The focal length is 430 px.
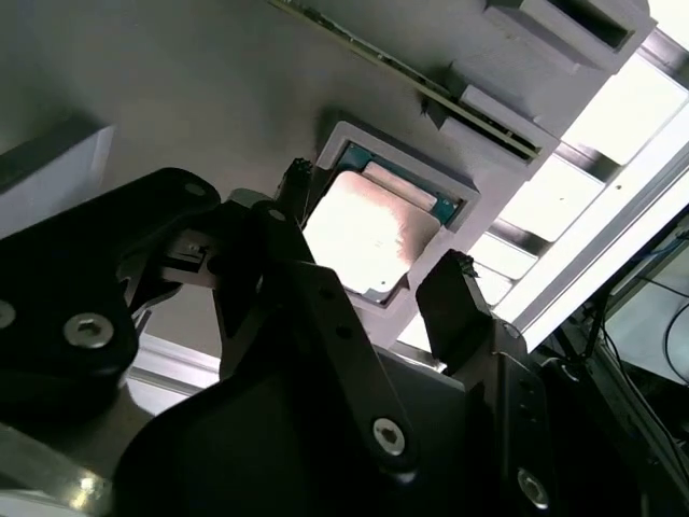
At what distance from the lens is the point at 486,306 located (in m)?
0.127

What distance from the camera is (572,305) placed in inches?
8.01

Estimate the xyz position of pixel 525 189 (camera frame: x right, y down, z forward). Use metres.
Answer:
(0.073, -0.027, 0.170)

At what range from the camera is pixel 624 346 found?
1.216 metres

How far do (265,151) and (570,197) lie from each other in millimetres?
122

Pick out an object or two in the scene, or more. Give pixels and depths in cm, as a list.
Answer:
- cpu (365, 232): 15.4 cm

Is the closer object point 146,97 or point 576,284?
point 146,97

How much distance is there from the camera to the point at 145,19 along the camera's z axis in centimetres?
13.0

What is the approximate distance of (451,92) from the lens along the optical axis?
0.432 ft

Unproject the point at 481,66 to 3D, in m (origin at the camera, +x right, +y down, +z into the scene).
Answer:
(0.045, -0.062, 0.137)

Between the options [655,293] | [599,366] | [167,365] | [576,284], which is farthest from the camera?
[655,293]

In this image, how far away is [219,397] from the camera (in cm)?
6.6

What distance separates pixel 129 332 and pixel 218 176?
10.4 cm

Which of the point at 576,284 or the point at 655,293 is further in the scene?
the point at 655,293

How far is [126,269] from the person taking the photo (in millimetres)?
81

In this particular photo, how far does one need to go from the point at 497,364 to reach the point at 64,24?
0.158 metres

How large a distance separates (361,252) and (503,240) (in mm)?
67

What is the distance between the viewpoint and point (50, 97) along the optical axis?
14.2cm
